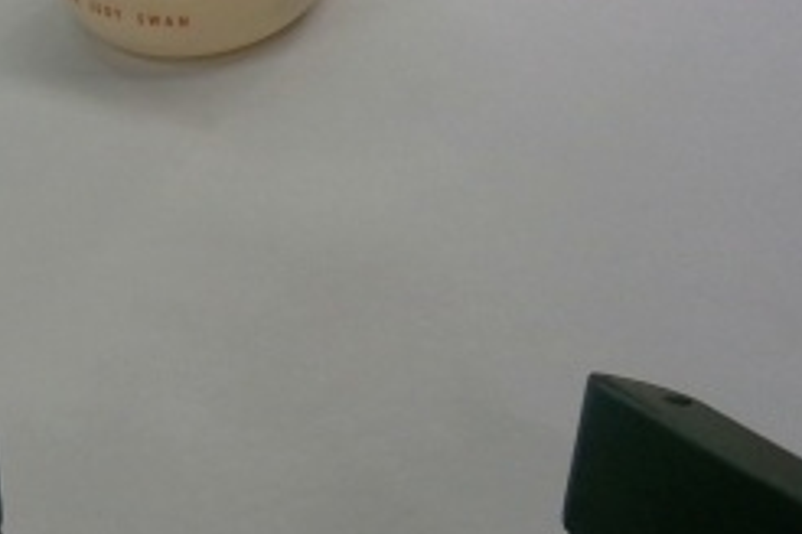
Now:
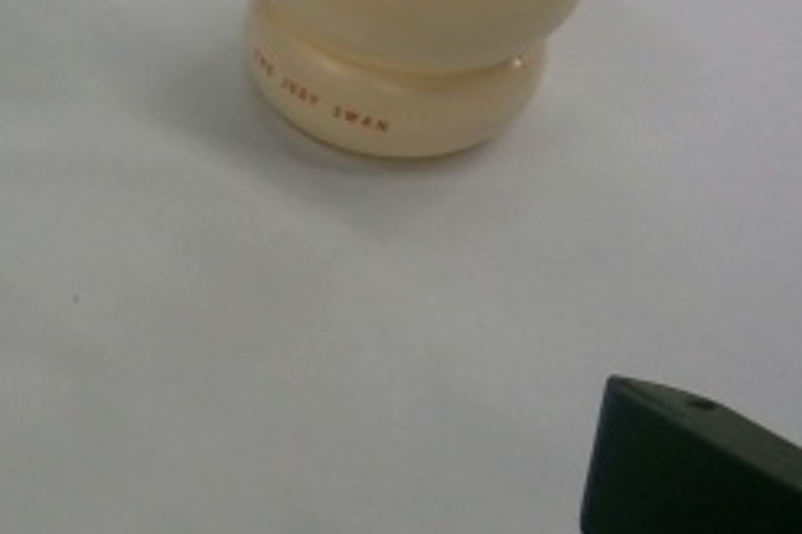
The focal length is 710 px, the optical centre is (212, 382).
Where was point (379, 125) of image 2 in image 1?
[181, 22]
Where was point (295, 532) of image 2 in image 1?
[136, 393]
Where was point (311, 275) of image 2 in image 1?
[141, 172]
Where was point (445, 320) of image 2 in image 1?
[269, 184]
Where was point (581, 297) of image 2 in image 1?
[401, 137]
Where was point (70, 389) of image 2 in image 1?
out of view
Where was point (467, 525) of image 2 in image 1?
[300, 355]
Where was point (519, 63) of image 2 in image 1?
out of view
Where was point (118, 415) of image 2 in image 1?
out of view
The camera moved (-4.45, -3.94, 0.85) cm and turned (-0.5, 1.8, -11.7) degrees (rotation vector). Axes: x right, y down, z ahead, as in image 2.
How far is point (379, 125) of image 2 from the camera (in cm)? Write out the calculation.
In image 1: (181, 22)
Lens distortion: small
Without the rotation = (181, 22) rotated by (0.5, -1.8, 11.7) degrees = (233, 13)
Parallax in x = 233 − 379 = -146 px
Pixels from centre = 233 − 212 = 21 px
Depth = (focal length × move right − pixels from centre × move ahead) / parallax = (710 × (-4.45) − 21 × 0.85) / (-146) = (-3159.5 − 17.85) / (-146) = -3177.35 / (-146) = 21.8 cm
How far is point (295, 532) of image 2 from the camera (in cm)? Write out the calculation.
In image 1: (136, 393)
Lens distortion: small
Without the rotation = (136, 393) rotated by (0.5, -1.8, 11.7) degrees = (113, 369)
Parallax in x = 113 − 295 = -182 px
Pixels from centre = 113 − 212 = -99 px
Depth = (focal length × move right − pixels from centre × move ahead) / parallax = (710 × (-4.45) − (-99) × 0.85) / (-182) = (-3159.5 − (-84.15)) / (-182) = -3075.35 / (-182) = 16.9 cm
